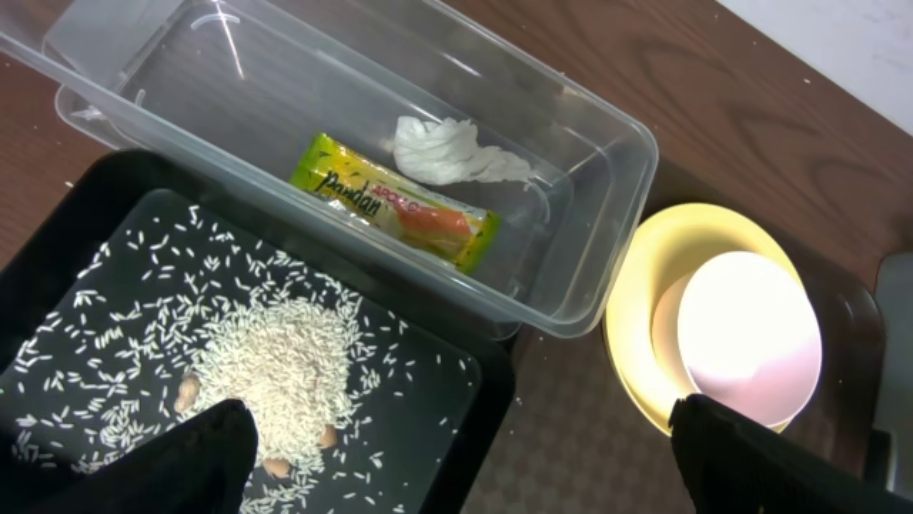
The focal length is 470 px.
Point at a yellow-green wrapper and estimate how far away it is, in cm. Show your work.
Position in the image: (445, 227)
Edge pixels: (305, 156), (486, 246)
Span in the image = sqrt((486 - 305)^2 + (246 - 156)^2) = 202 px
Real span: about 13.2 cm
Distance = focal length * real span / span in the image = 470 * 13.2 / 202 = 30.7 cm
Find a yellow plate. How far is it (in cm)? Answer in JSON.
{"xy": [695, 230], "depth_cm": 36.8}
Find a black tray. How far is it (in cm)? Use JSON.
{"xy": [134, 187], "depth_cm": 28.1}
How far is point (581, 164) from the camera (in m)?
0.312
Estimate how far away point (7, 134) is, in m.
0.277
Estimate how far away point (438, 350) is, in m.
0.313
